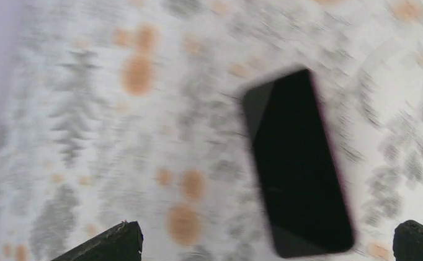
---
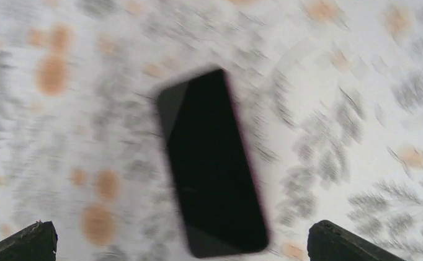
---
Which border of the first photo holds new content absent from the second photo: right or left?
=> Left
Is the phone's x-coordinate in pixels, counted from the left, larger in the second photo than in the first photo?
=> No
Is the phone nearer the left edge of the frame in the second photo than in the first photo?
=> Yes
